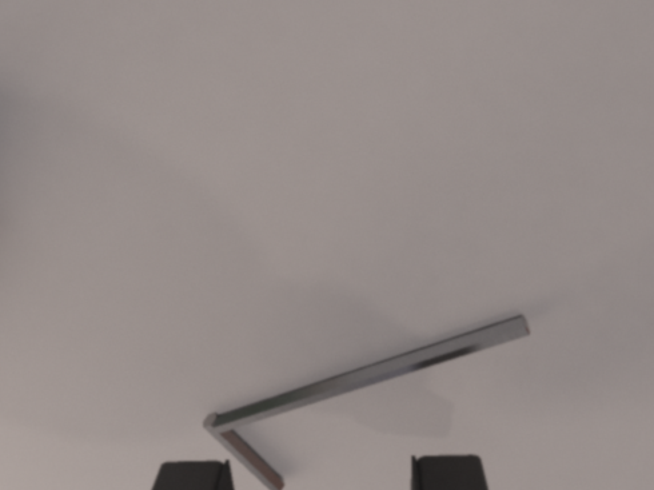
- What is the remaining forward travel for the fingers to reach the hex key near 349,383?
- Roughly 0.4 inches.
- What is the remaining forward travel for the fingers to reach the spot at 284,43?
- Roughly 0.2 inches.
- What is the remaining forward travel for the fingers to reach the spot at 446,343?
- Roughly 0.3 inches.
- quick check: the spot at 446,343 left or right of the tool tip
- Right.
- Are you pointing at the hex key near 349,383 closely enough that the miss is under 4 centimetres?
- Yes.
